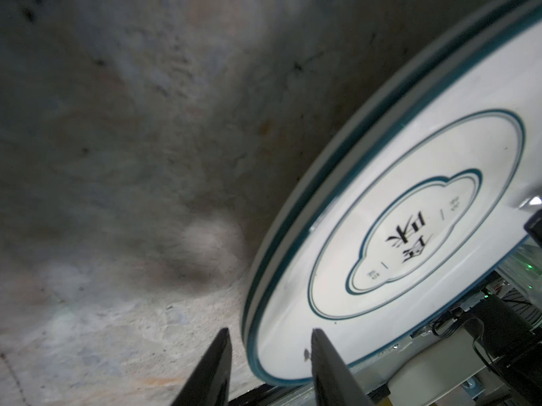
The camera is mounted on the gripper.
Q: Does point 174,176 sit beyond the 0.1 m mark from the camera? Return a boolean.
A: False
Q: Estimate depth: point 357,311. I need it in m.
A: 0.15
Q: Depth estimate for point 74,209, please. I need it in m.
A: 0.06
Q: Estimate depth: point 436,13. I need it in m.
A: 0.07
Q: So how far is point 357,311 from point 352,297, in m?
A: 0.02
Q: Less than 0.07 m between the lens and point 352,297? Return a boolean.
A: False
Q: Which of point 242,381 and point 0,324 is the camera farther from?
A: point 242,381
